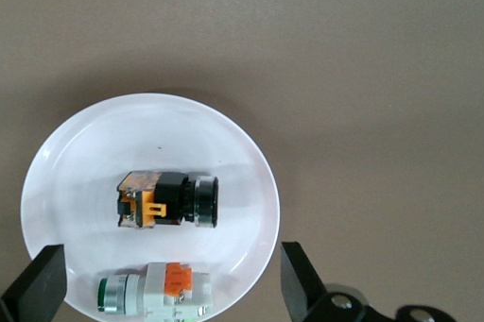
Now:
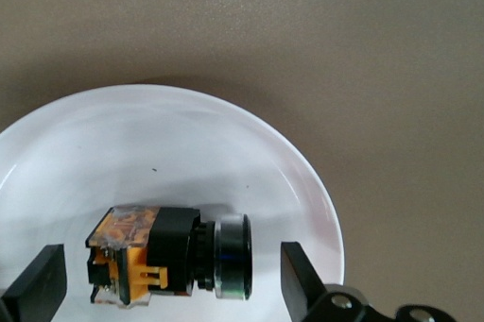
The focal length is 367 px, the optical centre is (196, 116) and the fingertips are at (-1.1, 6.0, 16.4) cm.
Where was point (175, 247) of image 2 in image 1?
[171, 193]
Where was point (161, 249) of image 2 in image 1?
[162, 194]
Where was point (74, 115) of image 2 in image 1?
[108, 112]
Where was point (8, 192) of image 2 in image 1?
[64, 160]
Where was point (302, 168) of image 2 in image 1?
[253, 149]
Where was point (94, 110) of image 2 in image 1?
[120, 109]
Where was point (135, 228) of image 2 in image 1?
[146, 182]
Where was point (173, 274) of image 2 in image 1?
[169, 209]
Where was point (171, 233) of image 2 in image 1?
[169, 185]
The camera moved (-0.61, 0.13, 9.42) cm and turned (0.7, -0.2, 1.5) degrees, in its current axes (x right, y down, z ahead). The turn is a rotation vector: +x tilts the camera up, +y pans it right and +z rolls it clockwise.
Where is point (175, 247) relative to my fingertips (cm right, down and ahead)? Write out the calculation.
Match in image 1: (171, 193)
Lens distortion: small
Without the rotation = (171, 193) rotated by (-0.7, 0.2, -1.5) degrees = (174, 198)
Disparity in y = 198 - 247 = -49 px
Pixels from centre = 198 - 116 = 82 px
Depth = (focal length × move down - pixels from centre × move ahead) / disparity = (367 × 0.13 - 82 × 9.42) / (-49) = (47.71 - 772.44) / (-49) = -724.73 / (-49) = 14.8 cm
Right of the camera = (x - centre x) × depth / focal length = (175 - 196) × 14.8 / 367 = -0.8 cm
Down from the camera = (y - centre y) × depth / focal length = (247 - 116) × 14.8 / 367 = 5.3 cm
From the fingertips = (right, down, depth) - fingertips = (-0.8, 5.3, 14.8) - (-1.1, 6.0, 16.4) = (0.3, -0.7, -1.6) cm
Between the fingers? yes
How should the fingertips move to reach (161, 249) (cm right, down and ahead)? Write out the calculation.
Match in image 1: (162, 194)
Lens distortion: small
Without the rotation = (162, 194) rotated by (-0.7, 0.2, -1.5) degrees = (165, 200)
Disparity in y = 200 - 249 = -49 px
Pixels from centre = 200 - 116 = 84 px
Depth = (focal length × move down - pixels from centre × move ahead) / disparity = (367 × 0.13 - 84 × 9.42) / (-49) = (47.71 - 791.28) / (-49) = -743.57 / (-49) = 15.2 cm
Right of the camera = (x - centre x) × depth / focal length = (161 - 196) × 15.2 / 367 = -1.4 cm
Down from the camera = (y - centre y) × depth / focal length = (249 - 116) × 15.2 / 367 = 5.5 cm
From the fingertips = (right, down, depth) - fingertips = (-1.4, 5.5, 15.2) - (-1.1, 6.0, 16.4) = (-0.3, -0.5, -1.2) cm
Between the fingers? yes
